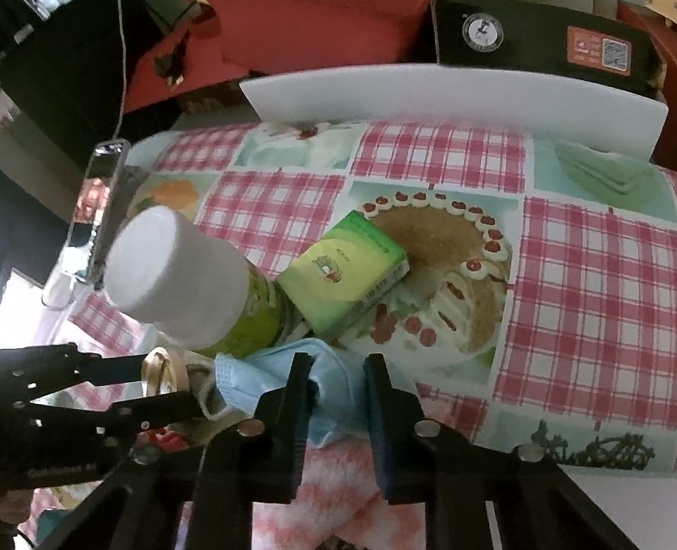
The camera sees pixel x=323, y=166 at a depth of 24.8 cm.
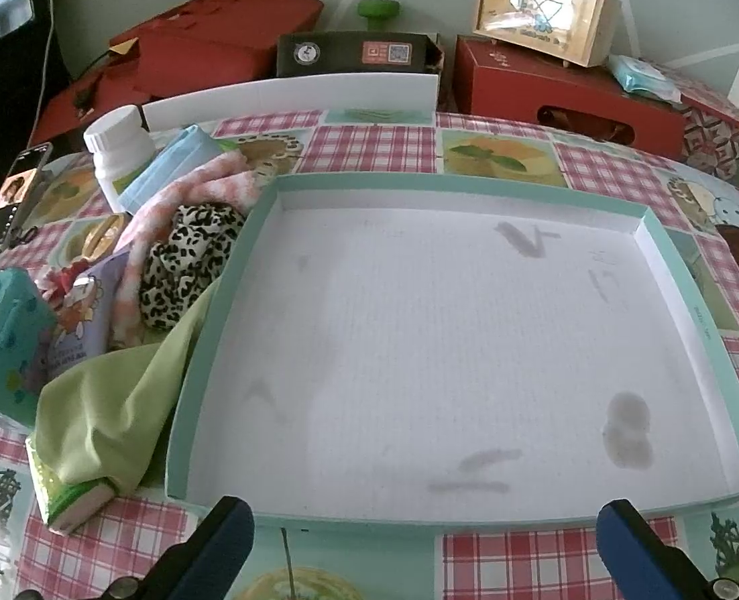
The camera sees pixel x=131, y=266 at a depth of 21.6 cm.
